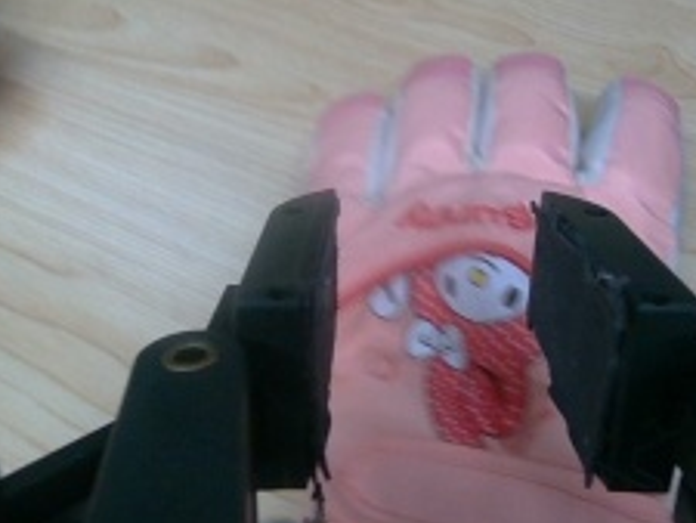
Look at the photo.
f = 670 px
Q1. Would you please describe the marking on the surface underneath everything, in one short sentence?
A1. The surface is pale with a wood-grain pattern.

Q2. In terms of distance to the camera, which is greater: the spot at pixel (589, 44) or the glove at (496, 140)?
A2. the spot at pixel (589, 44)

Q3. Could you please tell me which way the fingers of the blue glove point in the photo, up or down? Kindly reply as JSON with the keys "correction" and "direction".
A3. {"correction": "The glove is pink, not blue.", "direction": "up"}

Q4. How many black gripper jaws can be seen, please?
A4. Two gripper jaws.

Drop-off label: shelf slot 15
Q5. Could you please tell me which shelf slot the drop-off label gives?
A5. Shelf slot 15.

